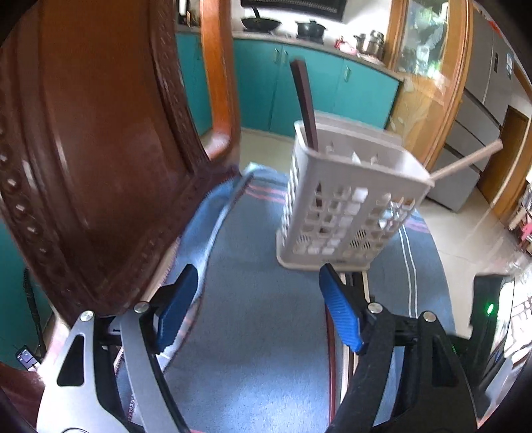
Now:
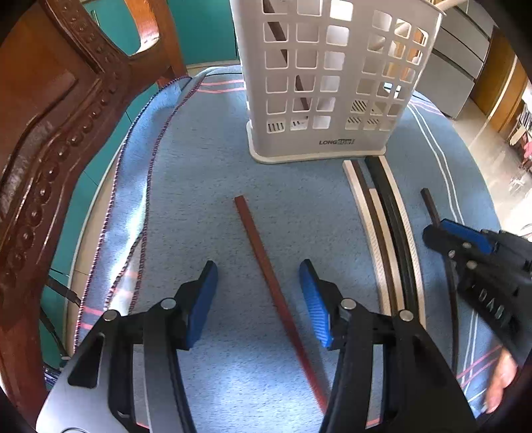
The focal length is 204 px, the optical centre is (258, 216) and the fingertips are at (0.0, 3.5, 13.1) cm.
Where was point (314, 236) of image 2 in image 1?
[306, 320]
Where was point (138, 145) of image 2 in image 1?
[196, 224]
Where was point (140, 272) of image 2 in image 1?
[193, 320]
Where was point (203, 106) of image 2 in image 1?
[249, 208]
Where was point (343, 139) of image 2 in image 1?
[339, 260]
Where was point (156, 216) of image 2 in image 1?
[210, 287]
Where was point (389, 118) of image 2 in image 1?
[379, 243]
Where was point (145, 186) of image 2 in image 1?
[203, 264]
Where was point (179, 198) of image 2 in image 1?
[226, 279]
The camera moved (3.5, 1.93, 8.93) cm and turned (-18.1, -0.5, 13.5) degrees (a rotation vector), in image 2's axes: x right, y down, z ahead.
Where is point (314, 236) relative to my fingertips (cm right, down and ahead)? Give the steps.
In image 1: (306, 320)
Lens distortion: too large to triangulate
Depth by eye: about 13.8 cm
Right of the camera = (x - centre x) * depth / focal length = (314 - 258) * 13.8 / 204 = 3.8 cm
Down from the camera = (y - centre y) * depth / focal length = (236 - 216) * 13.8 / 204 = 1.4 cm
From the fingertips = (right, down, depth) - fingertips = (3.8, 1.4, 13.8) - (0.0, 3.5, 13.1) = (3.8, -2.1, 0.7) cm
Would the fingertips close on that exact spot? no
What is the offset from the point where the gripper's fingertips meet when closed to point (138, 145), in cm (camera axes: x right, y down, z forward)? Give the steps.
In image 1: (196, 224)
Lens distortion: too large to triangulate
Depth by eye: about 16.7 cm
Right of the camera: about -11.8 cm
Down from the camera: about -7.0 cm
From the fingertips = (right, down, depth) - fingertips = (-11.8, -7.0, 16.7) - (0.0, 3.5, 13.1) = (-11.8, -10.5, 3.6) cm
Would the fingertips close on that exact spot? no
